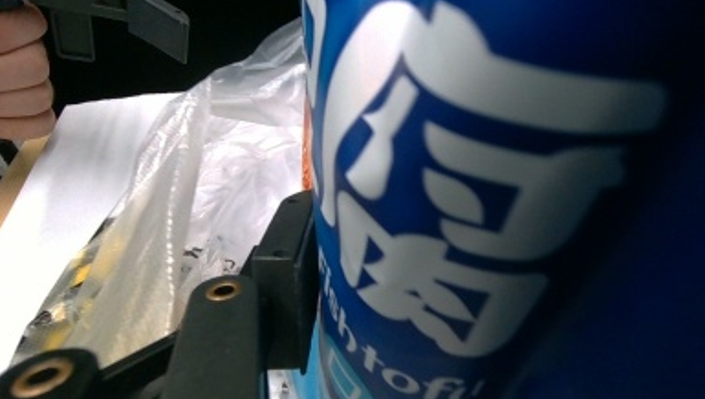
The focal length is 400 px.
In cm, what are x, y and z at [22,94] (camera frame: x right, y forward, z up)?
(-18.2, 22.4, 5.8)

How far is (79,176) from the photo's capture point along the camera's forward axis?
0.248 metres

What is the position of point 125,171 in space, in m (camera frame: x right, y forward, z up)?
(-0.142, 0.253, 0.018)

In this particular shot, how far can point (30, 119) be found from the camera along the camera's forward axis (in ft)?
0.772

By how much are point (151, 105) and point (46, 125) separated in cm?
7.4

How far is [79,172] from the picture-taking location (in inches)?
9.82

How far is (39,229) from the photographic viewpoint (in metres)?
0.218

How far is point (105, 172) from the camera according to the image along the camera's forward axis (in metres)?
0.250

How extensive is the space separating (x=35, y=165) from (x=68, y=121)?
0.047 meters

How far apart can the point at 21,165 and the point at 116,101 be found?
0.261 feet

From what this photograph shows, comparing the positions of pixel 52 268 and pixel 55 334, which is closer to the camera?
pixel 55 334

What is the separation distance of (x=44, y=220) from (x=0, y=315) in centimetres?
5.7

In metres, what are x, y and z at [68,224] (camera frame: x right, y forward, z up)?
(-0.155, 0.221, -0.013)

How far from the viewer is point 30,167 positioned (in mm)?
253

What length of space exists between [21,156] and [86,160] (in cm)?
4.4

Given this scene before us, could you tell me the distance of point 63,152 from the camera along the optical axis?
262 mm

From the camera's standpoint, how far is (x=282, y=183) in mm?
223

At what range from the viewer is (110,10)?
0.688ft

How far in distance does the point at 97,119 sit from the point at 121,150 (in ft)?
0.148
